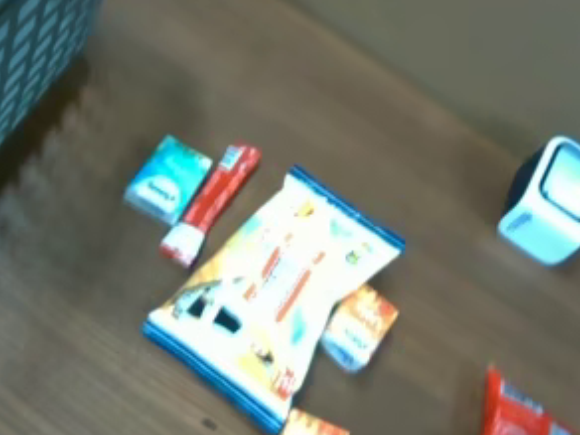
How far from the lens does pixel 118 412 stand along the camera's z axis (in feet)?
1.61

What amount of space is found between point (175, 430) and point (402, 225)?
33.3 centimetres

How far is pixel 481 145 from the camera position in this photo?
2.740ft

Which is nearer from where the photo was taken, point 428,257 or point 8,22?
point 8,22

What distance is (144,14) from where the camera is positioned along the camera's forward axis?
0.71 meters

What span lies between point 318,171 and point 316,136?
50mm

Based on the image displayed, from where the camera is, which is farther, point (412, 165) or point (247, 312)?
point (412, 165)

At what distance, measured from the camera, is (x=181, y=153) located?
600mm

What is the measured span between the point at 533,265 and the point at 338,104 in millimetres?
296

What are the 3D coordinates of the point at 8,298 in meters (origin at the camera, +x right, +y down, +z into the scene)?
(-0.219, 0.063, 0.497)

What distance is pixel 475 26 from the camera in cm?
76.0

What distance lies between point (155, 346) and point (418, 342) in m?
0.26

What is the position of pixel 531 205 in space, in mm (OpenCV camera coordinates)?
(269, -14, 723)

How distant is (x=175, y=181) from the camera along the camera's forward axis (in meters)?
0.58

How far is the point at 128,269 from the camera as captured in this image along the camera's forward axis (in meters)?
0.55

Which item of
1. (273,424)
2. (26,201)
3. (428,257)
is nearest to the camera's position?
(273,424)

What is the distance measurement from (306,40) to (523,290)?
39.4 cm

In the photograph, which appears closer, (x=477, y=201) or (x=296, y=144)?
(x=296, y=144)

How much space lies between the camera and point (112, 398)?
492mm

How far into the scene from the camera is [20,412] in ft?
1.52

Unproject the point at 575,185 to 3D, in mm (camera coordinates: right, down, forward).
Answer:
(327, -37, 743)

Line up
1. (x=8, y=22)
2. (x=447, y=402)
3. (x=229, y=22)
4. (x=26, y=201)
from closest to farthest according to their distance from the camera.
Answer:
(x=8, y=22) < (x=26, y=201) < (x=447, y=402) < (x=229, y=22)

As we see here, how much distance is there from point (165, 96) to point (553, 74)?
17.87 inches
